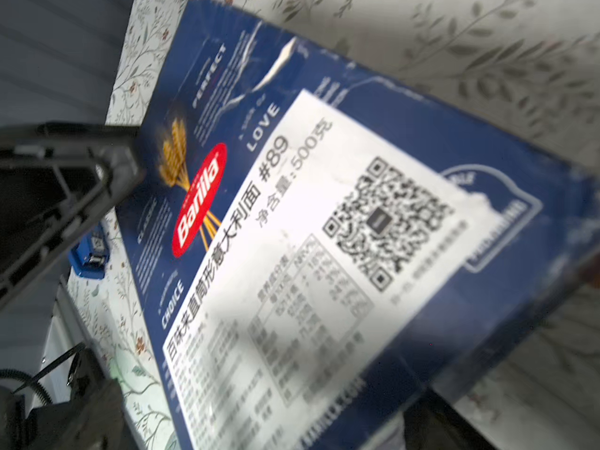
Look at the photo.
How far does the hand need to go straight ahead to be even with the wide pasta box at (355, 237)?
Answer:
11 millimetres
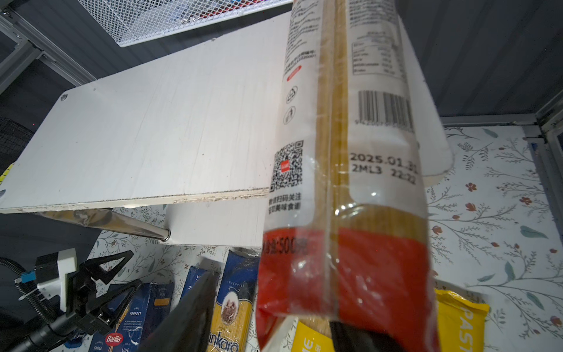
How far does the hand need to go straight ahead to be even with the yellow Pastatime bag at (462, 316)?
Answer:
110 millimetres
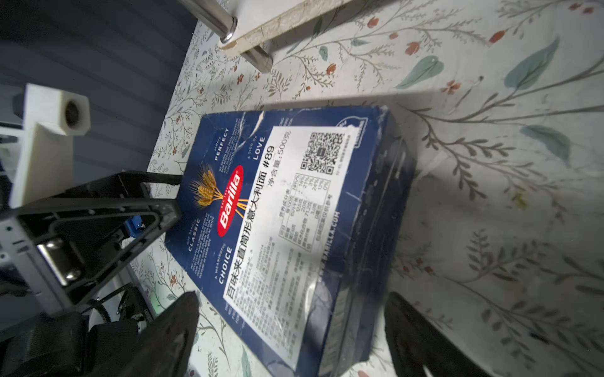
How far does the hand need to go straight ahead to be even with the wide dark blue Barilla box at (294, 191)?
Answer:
47 millimetres
